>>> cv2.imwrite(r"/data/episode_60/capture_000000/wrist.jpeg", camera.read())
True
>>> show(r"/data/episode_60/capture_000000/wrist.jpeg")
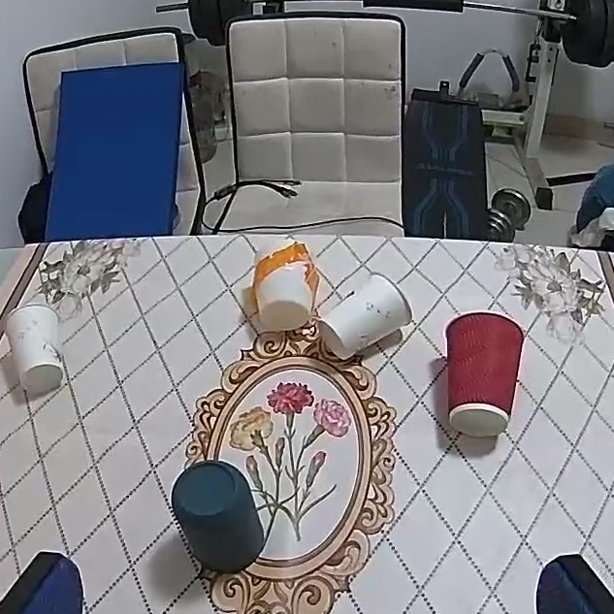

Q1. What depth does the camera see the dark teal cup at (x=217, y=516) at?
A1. From the lens, the dark teal cup at (x=217, y=516) is about 45.6 cm away.

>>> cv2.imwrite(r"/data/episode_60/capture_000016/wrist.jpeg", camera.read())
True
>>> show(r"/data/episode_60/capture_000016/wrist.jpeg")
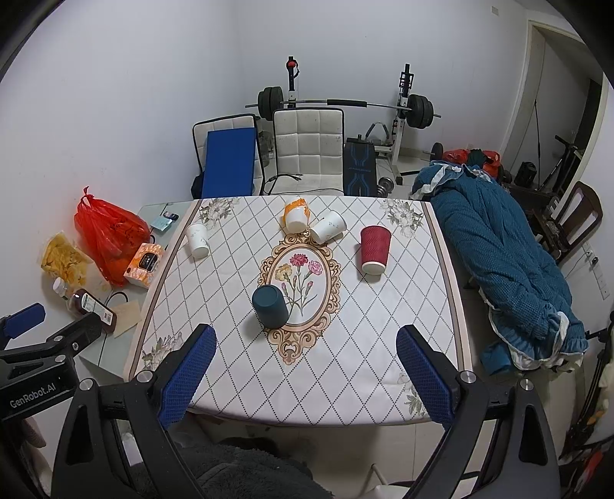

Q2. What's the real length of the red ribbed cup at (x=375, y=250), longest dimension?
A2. A ruler laid along the red ribbed cup at (x=375, y=250) would read about 12.9 cm.

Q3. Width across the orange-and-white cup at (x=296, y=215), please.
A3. To grasp the orange-and-white cup at (x=296, y=215), the gripper must open about 8.0 cm.

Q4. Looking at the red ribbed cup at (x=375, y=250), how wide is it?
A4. For the red ribbed cup at (x=375, y=250), the width is 7.9 cm.

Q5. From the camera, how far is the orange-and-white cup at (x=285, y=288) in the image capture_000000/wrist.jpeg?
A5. The range from the camera to the orange-and-white cup at (x=285, y=288) in the image capture_000000/wrist.jpeg is 66.1 cm.

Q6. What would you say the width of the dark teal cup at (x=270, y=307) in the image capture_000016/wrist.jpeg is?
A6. The estimated width of the dark teal cup at (x=270, y=307) in the image capture_000016/wrist.jpeg is 6.6 cm.

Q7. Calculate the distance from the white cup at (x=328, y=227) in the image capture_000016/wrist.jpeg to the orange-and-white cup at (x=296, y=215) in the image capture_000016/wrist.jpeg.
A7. From the white cup at (x=328, y=227) in the image capture_000016/wrist.jpeg to the orange-and-white cup at (x=296, y=215) in the image capture_000016/wrist.jpeg it is 9.7 cm.

